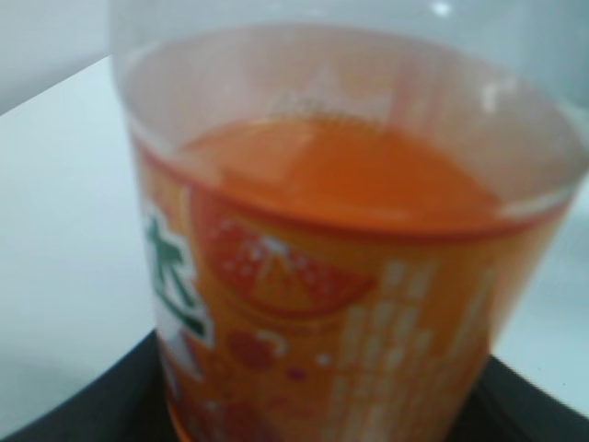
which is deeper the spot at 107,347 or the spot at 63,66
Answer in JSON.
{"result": "spot at 63,66"}
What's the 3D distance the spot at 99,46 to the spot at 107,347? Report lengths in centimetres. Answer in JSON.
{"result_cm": 43.2}
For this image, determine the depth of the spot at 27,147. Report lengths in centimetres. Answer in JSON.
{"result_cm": 37.2}
